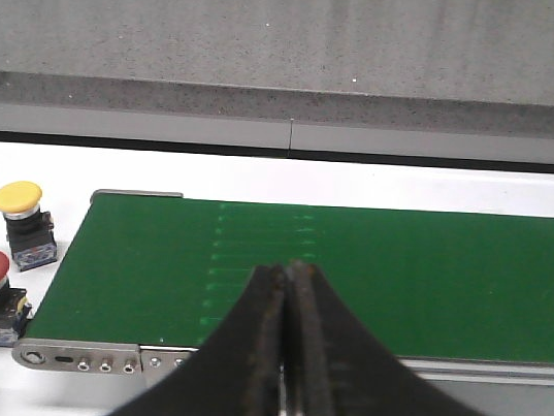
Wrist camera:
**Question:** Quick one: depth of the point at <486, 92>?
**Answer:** 568 millimetres

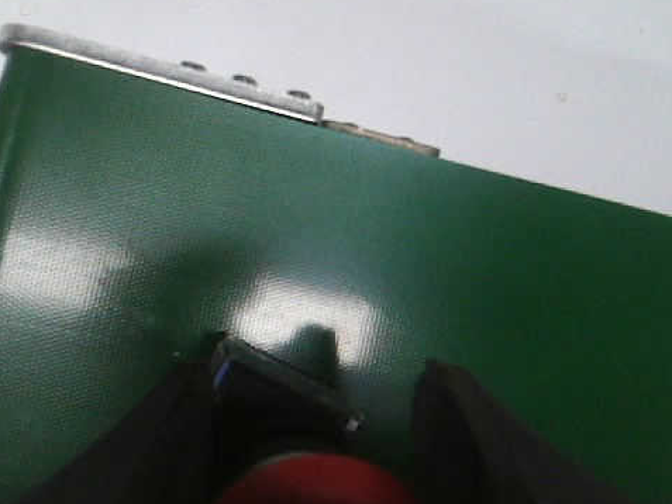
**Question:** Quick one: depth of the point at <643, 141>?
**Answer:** 271 millimetres

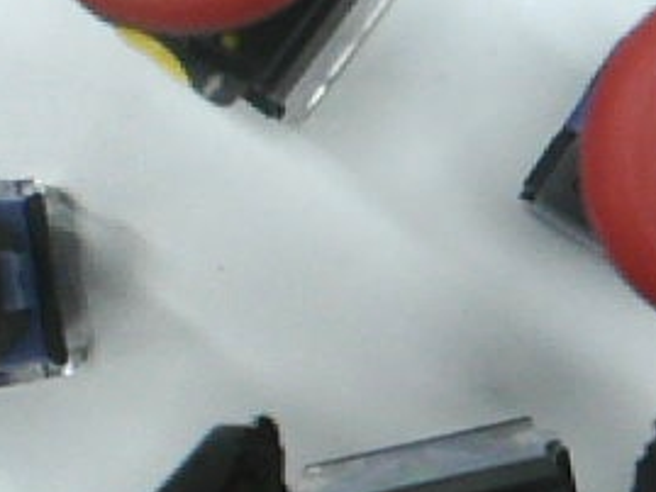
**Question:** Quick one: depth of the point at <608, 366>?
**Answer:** 189 millimetres

